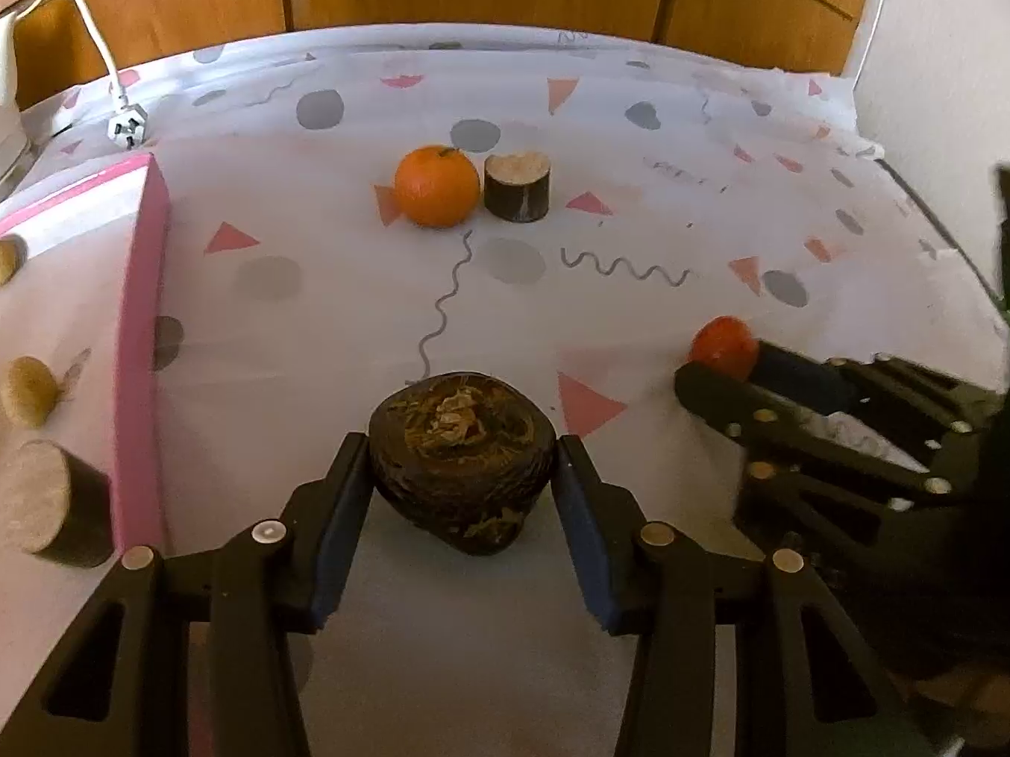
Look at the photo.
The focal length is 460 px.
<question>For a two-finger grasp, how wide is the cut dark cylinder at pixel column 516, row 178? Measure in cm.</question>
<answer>3.1 cm</answer>
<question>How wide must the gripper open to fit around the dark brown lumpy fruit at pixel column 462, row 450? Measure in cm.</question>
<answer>4.5 cm</answer>
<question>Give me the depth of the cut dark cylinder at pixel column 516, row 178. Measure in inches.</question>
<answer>8.1 in</answer>
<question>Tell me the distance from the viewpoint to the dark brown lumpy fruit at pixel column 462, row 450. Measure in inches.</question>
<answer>3.9 in</answer>
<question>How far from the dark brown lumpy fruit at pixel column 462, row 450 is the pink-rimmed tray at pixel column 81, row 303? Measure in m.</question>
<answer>0.188 m</answer>
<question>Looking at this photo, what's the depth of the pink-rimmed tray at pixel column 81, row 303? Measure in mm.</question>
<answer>157 mm</answer>
